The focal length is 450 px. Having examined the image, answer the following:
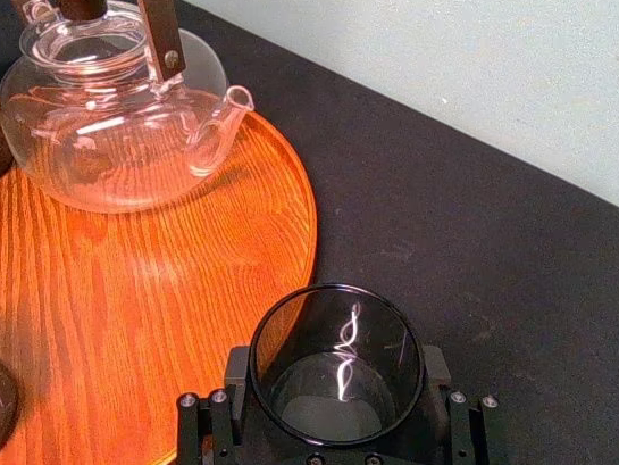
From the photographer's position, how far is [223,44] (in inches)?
18.18

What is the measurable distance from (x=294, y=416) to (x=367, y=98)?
291 mm

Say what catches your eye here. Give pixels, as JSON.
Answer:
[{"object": "glass", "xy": [336, 360]}]

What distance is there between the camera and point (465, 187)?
0.316 m

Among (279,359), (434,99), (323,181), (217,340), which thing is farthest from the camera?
(434,99)

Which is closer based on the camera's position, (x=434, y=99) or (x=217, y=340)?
(x=217, y=340)

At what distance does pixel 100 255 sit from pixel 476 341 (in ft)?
0.731

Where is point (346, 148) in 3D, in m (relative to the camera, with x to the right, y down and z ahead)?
(0.029, -0.065, 0.346)

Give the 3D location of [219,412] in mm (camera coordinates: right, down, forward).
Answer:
(-30, 60, 150)

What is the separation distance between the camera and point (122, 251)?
0.274 m

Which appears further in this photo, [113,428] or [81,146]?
[81,146]

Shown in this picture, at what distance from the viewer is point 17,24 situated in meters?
0.498

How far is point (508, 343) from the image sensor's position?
23.4 centimetres

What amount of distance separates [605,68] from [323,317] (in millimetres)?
232

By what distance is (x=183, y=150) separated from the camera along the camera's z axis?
0.263 meters

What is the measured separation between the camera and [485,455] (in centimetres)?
13.9

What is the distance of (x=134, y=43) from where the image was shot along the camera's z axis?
0.254 meters

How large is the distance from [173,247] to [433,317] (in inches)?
6.27
